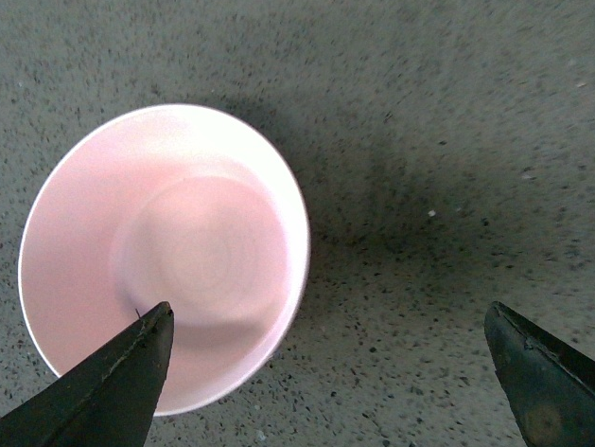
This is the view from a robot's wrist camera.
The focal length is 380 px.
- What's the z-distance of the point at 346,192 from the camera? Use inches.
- Around 7.0 in.
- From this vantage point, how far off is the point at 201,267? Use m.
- I'd say 0.180 m.
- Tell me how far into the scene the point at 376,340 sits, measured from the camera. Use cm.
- I'd estimate 16.3 cm.
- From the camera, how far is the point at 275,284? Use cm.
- 17.3 cm, roughly.
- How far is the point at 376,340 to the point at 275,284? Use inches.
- About 2.0 in apart.
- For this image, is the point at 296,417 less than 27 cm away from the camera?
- Yep.
